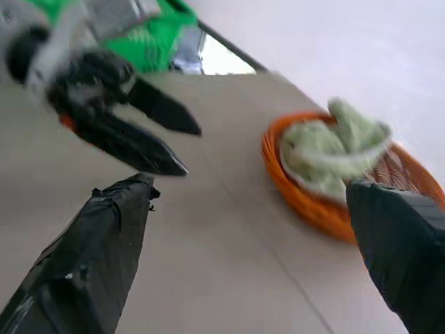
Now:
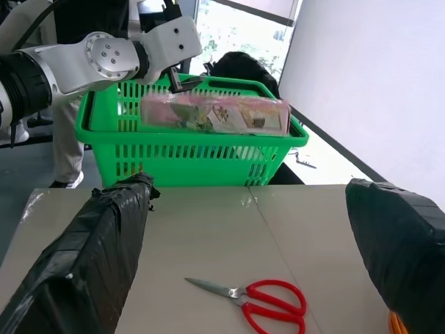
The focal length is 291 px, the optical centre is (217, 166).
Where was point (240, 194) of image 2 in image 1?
hidden
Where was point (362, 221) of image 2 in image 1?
on the gripper
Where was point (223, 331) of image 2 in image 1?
hidden
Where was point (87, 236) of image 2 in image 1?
on the gripper
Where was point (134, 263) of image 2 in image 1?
on the gripper
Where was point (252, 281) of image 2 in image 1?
hidden
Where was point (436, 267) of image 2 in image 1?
on the gripper
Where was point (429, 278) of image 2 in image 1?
on the gripper
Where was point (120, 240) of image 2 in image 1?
on the gripper
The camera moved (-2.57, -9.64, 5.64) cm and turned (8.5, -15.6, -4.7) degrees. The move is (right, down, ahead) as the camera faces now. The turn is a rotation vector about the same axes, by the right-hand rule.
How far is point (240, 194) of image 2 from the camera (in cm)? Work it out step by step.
In image 1: hidden, so can't triangulate
Estimated depth ≈ 53.6 cm
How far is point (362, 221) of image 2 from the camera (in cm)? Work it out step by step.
In image 1: it moves with the camera, so can't triangulate
Estimated depth ≈ 8.8 cm
